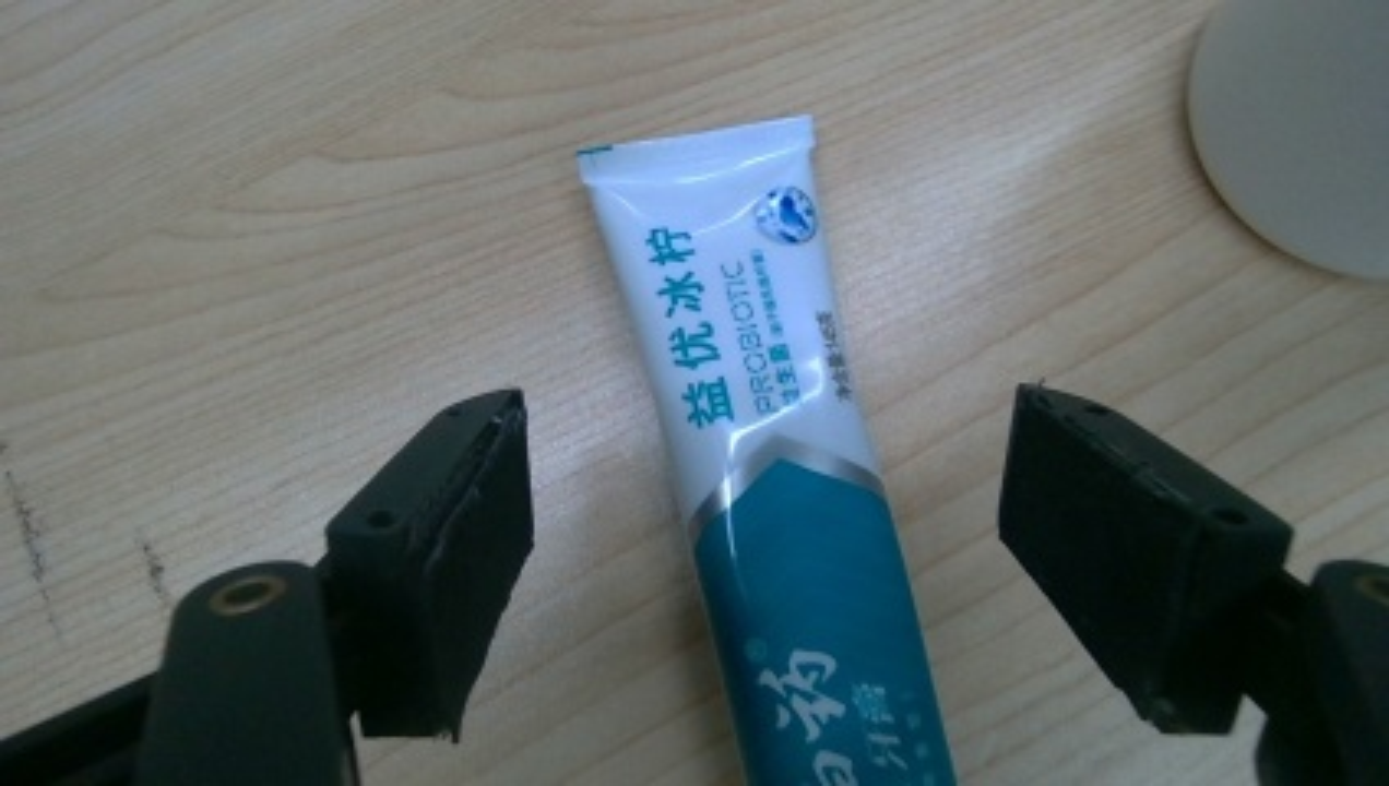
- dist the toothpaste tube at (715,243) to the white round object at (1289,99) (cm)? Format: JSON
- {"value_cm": 9.9}
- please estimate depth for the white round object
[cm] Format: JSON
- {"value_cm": 11.9}
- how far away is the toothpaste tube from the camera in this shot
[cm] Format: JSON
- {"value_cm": 12.9}
